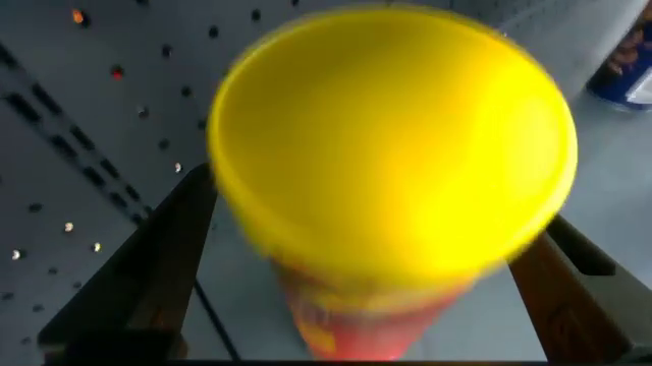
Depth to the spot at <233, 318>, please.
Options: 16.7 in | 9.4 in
9.4 in

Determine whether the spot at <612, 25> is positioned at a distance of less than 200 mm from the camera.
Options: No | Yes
No

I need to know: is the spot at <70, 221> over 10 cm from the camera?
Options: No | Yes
Yes

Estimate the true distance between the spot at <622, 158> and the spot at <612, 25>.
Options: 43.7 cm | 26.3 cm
26.3 cm

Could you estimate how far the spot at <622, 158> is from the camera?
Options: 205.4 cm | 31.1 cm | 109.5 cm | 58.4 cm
31.1 cm

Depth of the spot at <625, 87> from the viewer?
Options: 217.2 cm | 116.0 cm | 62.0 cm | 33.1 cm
33.1 cm

